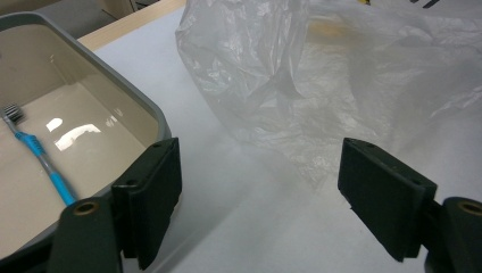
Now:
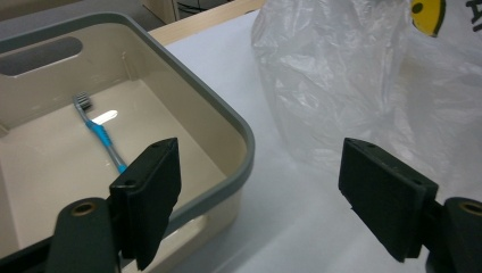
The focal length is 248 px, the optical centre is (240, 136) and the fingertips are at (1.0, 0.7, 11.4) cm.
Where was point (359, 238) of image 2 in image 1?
[304, 212]
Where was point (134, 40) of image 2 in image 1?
[58, 41]
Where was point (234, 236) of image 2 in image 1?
[179, 227]
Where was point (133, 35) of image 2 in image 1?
[55, 36]
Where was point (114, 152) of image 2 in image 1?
[45, 161]
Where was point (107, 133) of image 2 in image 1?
[39, 142]
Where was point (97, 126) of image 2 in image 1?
[27, 137]
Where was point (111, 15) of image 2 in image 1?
[26, 15]
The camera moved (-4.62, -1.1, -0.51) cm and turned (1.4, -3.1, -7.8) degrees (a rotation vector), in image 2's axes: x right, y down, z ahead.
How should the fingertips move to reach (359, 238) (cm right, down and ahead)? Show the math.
In image 1: (304, 212)
Lens distortion: small
With the camera's turn undone = (304, 212) rotated by (-1.4, 3.1, 7.8) degrees = (307, 229)
Disparity in x = 307 − 359 = -52 px
Pixels from centre = 307 − 240 = 67 px
Depth = (focal length × move right − pixels from centre × move ahead) / disparity = (248 × (-4.62) − 67 × (-0.51)) / (-52) = (-1145.76 − (-34.17)) / (-52) = -1111.59 / (-52) = 21.4 cm
Right of the camera = (x − centre x) × depth / focal length = (359 − 240) × 21.4 / 248 = 10.3 cm
Down from the camera = (y − centre y) × depth / focal length = (238 − 136) × 21.4 / 248 = 8.8 cm
Offset = (right, down, depth) − fingertips = (10.3, 8.8, 21.4) − (1.0, 0.7, 11.4) = (9.3, 8.1, 10.0) cm
Between the fingers? no
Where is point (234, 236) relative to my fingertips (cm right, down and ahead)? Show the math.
In image 1: (179, 227)
Lens distortion: small
With the camera's turn undone = (179, 227) rotated by (-1.4, 3.1, 7.8) degrees = (180, 224)
Disparity in x = 180 − 234 = -54 px
Pixels from centre = 180 − 240 = -60 px
Depth = (focal length × move right − pixels from centre × move ahead) / disparity = (248 × (-4.62) − (-60) × (-0.51)) / (-54) = (-1145.76 − 30.6) / (-54) = -1176.36 / (-54) = 21.8 cm
Right of the camera = (x − centre x) × depth / focal length = (234 − 240) × 21.8 / 248 = -0.5 cm
Down from the camera = (y − centre y) × depth / focal length = (236 − 136) × 21.8 / 248 = 8.8 cm
Offset = (right, down, depth) − fingertips = (-0.5, 8.8, 21.8) − (1.0, 0.7, 11.4) = (-1.5, 8.1, 10.4) cm
Between the fingers? no
